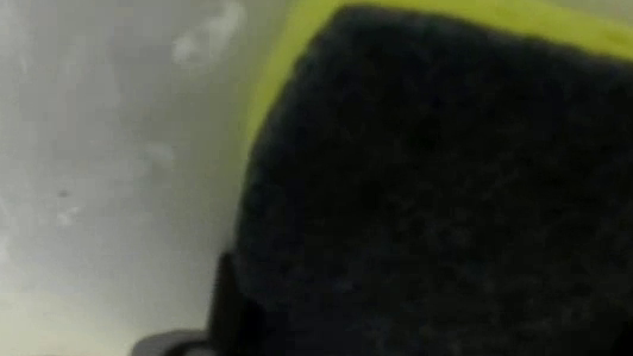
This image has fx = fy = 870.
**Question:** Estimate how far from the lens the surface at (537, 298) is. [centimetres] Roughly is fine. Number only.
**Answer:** 14

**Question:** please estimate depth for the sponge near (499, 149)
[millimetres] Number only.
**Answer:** 126

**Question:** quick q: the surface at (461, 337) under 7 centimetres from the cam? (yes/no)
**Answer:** No

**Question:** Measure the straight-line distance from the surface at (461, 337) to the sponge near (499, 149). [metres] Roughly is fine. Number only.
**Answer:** 0.04

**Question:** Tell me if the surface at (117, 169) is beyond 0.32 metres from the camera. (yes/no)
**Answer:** No

